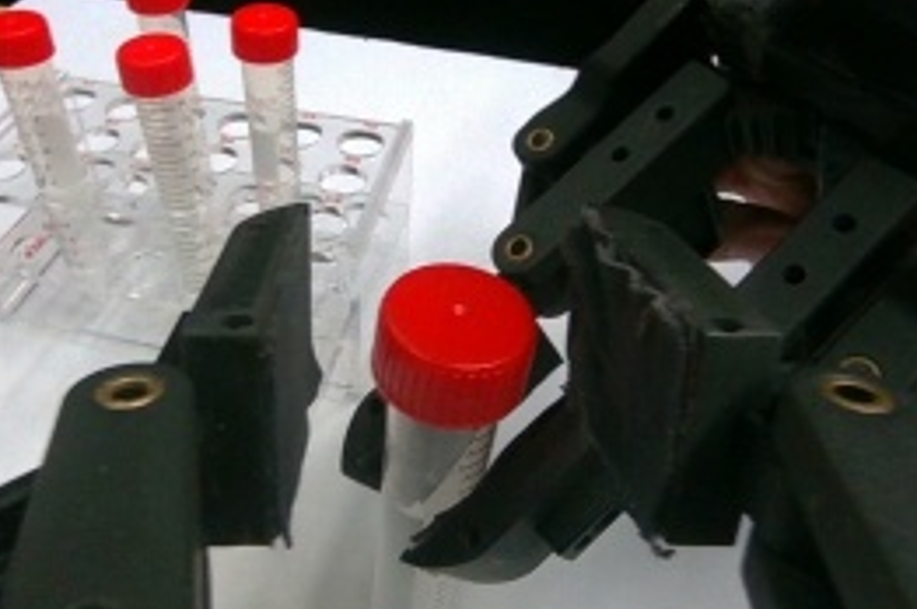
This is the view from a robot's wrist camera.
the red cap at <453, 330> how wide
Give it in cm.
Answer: approx. 2.0cm
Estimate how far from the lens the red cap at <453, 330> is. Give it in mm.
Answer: approx. 96mm
